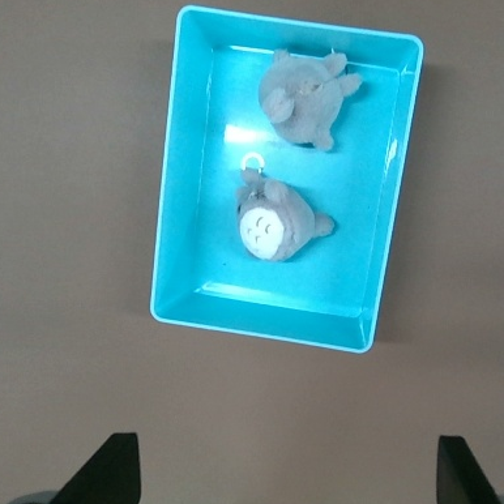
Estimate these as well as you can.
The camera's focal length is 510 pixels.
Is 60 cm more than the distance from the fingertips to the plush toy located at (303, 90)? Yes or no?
Yes
